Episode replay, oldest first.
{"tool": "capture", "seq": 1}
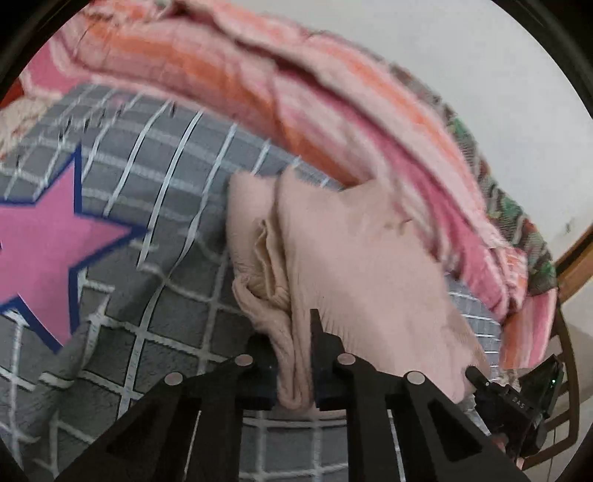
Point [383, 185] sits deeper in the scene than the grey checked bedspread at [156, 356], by 18.4 cm.
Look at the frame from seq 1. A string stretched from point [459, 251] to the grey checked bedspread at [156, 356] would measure 45.3 cm.
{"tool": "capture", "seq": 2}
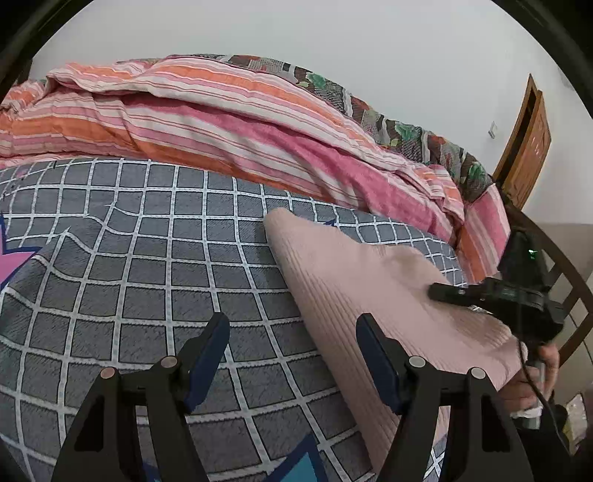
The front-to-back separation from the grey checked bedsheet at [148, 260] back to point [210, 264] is 3.3 cm.
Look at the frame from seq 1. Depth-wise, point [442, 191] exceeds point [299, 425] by 16.5 cm.
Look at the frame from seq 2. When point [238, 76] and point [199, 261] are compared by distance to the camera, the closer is point [199, 261].
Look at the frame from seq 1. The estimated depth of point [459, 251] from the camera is 33.6 cm.
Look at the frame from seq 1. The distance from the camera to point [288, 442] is 11.2 cm.
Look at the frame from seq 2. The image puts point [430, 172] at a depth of 49.1 cm.
